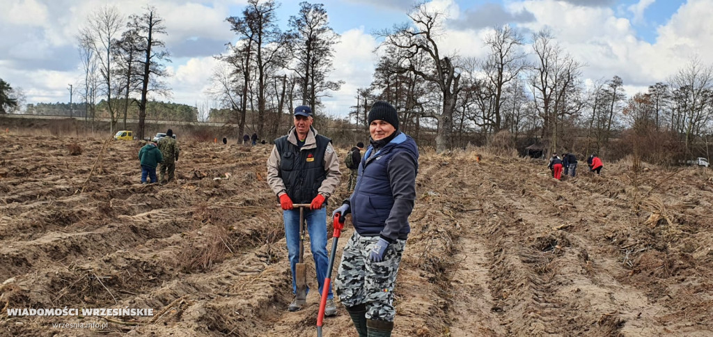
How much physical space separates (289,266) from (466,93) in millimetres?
40229

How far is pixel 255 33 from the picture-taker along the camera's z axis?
37156 mm

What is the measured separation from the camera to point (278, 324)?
16.2ft

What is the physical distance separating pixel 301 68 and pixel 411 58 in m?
8.41

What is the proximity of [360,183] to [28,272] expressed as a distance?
4.84 metres

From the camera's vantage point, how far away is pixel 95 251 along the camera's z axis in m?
7.28

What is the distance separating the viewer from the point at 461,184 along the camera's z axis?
1902 cm

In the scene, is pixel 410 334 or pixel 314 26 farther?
pixel 314 26

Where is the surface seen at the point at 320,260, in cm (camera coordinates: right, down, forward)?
(-35, 88, 488)

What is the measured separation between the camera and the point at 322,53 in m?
37.6

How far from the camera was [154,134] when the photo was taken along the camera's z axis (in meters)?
58.5

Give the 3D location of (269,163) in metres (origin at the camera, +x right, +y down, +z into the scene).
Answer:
(-0.87, -0.05, 5.05)

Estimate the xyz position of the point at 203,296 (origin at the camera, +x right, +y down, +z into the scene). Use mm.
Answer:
(-1625, 1366, 5387)

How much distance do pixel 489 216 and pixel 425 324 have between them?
742 centimetres

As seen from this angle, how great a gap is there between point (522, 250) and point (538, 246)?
0.48 meters

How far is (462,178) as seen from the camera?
21.6m

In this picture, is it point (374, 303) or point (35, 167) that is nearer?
point (374, 303)

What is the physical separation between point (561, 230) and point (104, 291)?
721 centimetres

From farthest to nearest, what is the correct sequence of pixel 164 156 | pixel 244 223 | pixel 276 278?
pixel 164 156
pixel 244 223
pixel 276 278

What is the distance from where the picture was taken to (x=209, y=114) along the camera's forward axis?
74.8 metres

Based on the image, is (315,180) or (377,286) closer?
(377,286)

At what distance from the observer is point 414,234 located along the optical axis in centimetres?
906

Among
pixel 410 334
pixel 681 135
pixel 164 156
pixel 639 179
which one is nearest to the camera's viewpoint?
pixel 410 334
